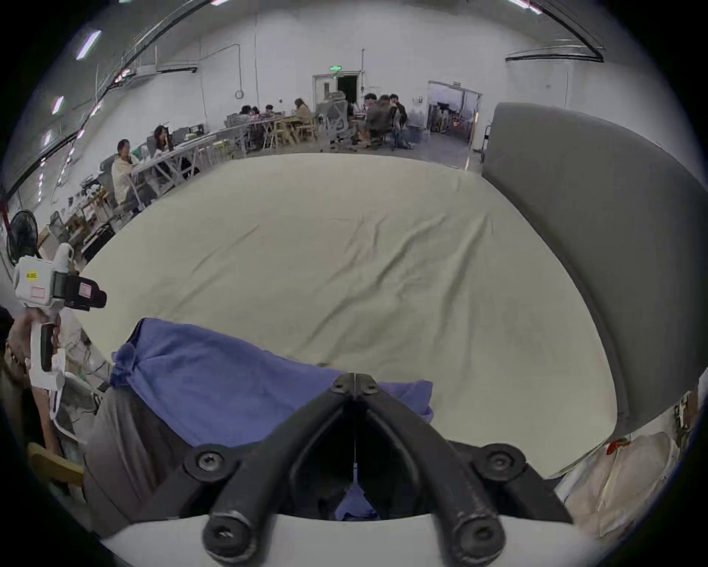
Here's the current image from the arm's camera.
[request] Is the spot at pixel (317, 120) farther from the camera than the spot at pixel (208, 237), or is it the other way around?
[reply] spot at pixel (317, 120)
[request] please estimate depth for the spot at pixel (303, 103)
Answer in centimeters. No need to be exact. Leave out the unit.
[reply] 383
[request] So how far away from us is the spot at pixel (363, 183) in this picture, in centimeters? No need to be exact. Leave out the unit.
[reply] 75
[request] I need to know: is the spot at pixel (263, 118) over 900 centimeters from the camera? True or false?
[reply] false
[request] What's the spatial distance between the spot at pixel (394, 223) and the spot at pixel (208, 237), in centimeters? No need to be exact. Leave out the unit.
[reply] 53
